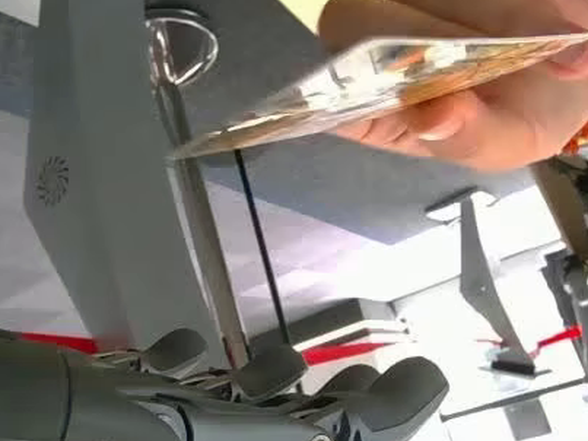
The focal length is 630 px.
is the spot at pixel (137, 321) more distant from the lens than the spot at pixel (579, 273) no
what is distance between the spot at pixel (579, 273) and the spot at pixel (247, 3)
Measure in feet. about 4.1 feet
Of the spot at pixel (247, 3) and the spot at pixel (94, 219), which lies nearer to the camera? the spot at pixel (94, 219)
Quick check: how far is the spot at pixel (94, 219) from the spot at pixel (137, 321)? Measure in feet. about 0.6 feet
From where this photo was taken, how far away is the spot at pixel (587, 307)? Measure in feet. about 6.1 feet
